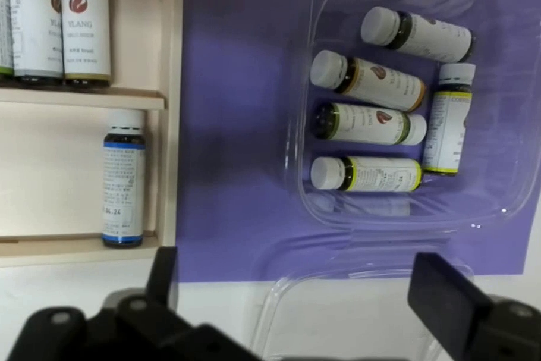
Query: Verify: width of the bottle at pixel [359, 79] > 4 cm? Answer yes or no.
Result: No.
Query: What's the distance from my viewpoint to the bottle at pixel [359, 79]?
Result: Approximately 27.5 cm.
